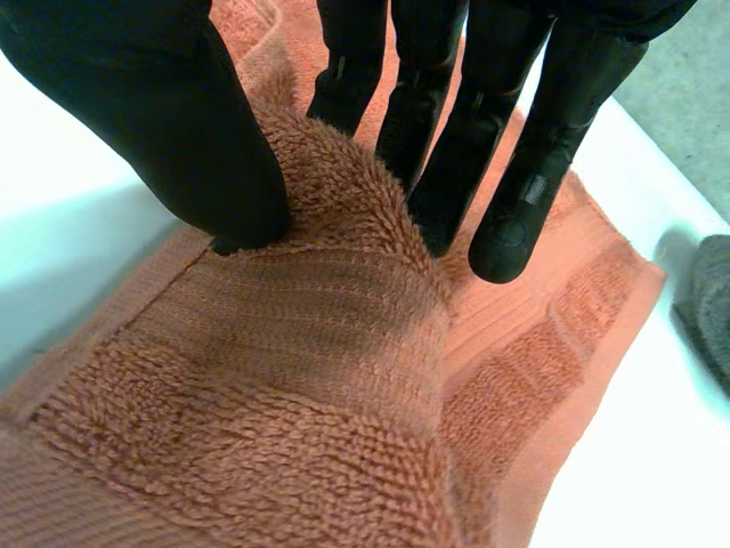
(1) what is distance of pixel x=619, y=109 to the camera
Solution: Maybe 59.8 centimeters.
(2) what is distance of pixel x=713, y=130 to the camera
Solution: Maybe 56.4 centimeters.
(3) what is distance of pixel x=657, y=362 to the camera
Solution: Maybe 24.6 centimeters.
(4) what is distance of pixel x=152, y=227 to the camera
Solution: Maybe 12.8 centimeters.
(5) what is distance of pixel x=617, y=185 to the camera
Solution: Maybe 38.2 centimeters.
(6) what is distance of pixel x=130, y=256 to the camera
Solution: Maybe 12.1 centimeters.
